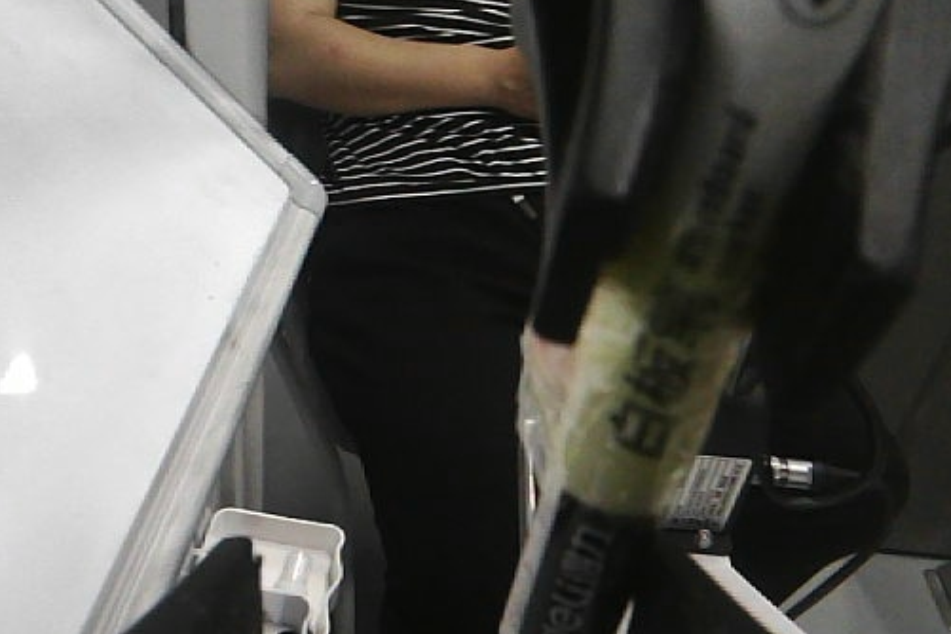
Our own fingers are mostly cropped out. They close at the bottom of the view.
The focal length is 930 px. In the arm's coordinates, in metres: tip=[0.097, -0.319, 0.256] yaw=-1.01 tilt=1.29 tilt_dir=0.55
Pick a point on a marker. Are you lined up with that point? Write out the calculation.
Marker: at (638, 380)
Where the gripper would land if it went straight down: (446, 605)
Offset right in the image ≈ 0.015 m
Offset up in the image ≈ -0.005 m (as if seen from straight overhead; perspective puts the point's pixel above the landing spot)
Image right, in the arm's axes = (cos(yaw), sin(yaw)) = (cos(-1.01), sin(-1.01)) = (0.532, -0.847)
Image up, in the arm's axes = (-sin(yaw), cos(yaw)) = (0.847, 0.532)
Move = offset right × image right + offset up × image up = 0.015 × (0.532, -0.847) + (-0.005) × (0.847, 0.532) = (0.004, -0.015) m
Goal = tip + move = (0.097, -0.319) + (0.004, -0.015) = (0.101, -0.334) m
Length of the move = √(0.004² + (-0.015)²) = 0.016 m
Lined up (within 0.02 m)? 0.016 < 0.02, so yes
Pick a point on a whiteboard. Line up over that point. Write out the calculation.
Whiteboard: at (14, 302)
Where the gripper would land if it went straight down: (446, 605)
Offset right in the image ≈ -0.131 m
Offset up in the image ≈ 0.177 m
Image right, in the arm's axes = (cos(yaw), sin(yaw)) = (cos(-1.01), sin(-1.01)) = (0.532, -0.847)
Image up, in the arm's axes = (-sin(yaw), cos(yaw)) = (0.847, 0.532)
Move = offset right × image right + offset up × image up = -0.131 × (0.532, -0.847) + 0.177 × (0.847, 0.532) = (0.080, 0.205) m
Goal = tip + move = (0.097, -0.319) + (0.080, 0.205) = (0.177, -0.114) m
Length of the move = √(0.080² + 0.205²) = 0.220 m
Lined up before moving (within 0.02 m)? 0.220 ≥ 0.02, so no
